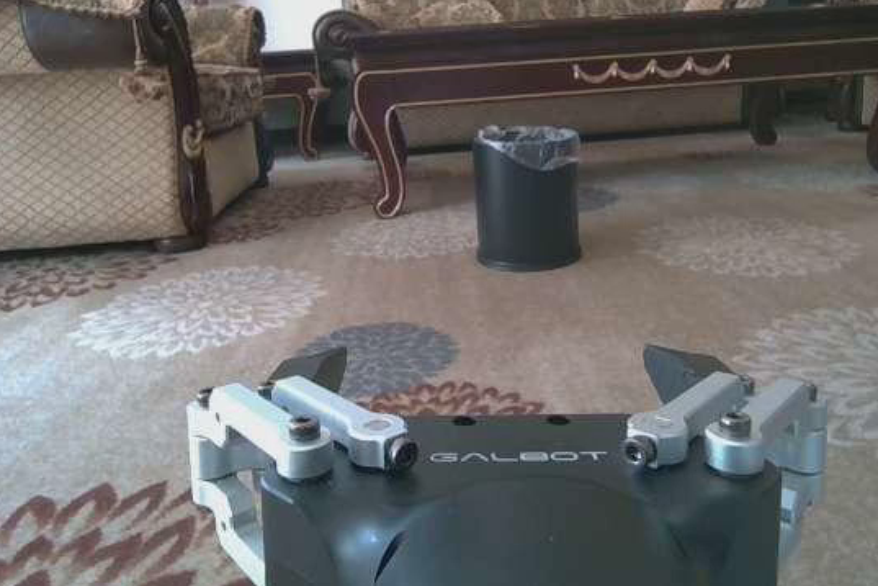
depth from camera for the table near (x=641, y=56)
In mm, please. 1800 millimetres.
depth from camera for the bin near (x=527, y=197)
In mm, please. 1267 millimetres.
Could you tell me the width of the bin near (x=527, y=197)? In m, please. 0.203 metres.
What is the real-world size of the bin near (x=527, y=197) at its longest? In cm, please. 29.6 centimetres.
